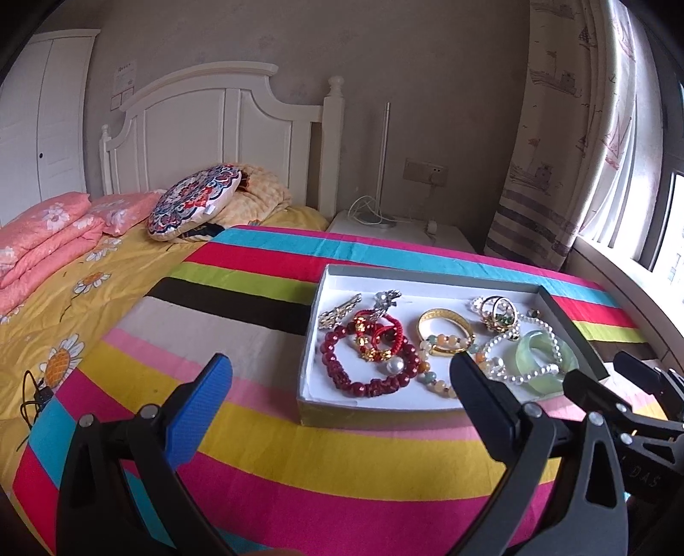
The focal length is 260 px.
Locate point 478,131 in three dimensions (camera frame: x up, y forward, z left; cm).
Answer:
(59.8, 82.4, -54.8)

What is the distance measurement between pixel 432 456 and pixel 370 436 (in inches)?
1.75

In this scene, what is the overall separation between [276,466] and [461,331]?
0.677 feet

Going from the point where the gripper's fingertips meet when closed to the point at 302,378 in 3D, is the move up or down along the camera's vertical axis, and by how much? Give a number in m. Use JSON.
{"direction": "down", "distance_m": 0.025}

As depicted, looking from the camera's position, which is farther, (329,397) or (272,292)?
(272,292)

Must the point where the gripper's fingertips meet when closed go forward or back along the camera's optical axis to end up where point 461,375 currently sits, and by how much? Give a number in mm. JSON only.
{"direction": "back", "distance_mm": 34}

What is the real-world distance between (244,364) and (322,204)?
91.7 cm

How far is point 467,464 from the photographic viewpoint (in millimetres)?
129

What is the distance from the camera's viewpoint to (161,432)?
0.185ft

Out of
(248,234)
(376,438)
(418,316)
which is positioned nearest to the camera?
(376,438)

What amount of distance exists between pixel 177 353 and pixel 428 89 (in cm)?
110.4

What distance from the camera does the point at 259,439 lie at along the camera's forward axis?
0.142 meters

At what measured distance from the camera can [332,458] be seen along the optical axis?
13.7 centimetres

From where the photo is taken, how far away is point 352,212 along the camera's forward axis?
0.999 metres

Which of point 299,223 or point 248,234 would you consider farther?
point 299,223

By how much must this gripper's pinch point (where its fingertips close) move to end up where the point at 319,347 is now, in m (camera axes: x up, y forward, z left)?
(-0.019, 0.083, 0.018)

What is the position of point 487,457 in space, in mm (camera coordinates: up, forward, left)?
(-121, 131, -102)

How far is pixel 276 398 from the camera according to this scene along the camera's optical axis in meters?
0.173

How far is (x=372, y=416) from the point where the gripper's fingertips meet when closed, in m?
0.051

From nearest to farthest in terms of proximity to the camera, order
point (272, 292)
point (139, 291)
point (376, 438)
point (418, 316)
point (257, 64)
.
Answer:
point (376, 438) < point (418, 316) < point (272, 292) < point (139, 291) < point (257, 64)

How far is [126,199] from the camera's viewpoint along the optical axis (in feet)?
3.240

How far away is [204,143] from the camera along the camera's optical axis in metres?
0.961

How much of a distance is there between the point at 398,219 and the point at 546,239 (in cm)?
57.8

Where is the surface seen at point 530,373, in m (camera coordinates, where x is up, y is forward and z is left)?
(-0.075, 0.165, -0.155)

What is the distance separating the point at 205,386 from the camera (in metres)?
0.083

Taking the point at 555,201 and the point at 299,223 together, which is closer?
the point at 555,201

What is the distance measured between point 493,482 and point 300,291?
0.260 m
